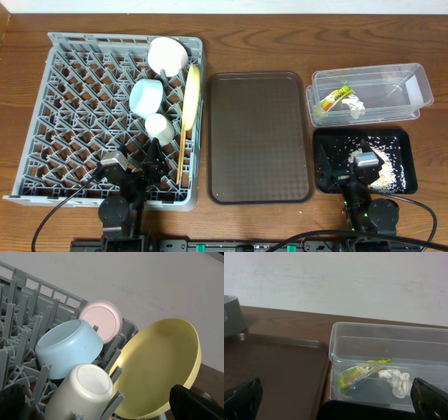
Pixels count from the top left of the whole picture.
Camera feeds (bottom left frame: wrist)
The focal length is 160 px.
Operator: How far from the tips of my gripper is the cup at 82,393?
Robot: 0.075 m, roughly.
